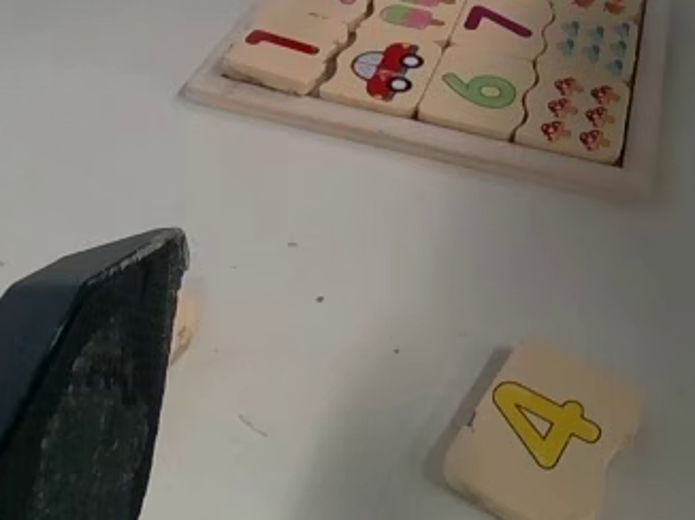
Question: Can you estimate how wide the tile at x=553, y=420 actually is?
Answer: 1.0 inches

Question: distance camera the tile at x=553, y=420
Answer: 6.3 inches

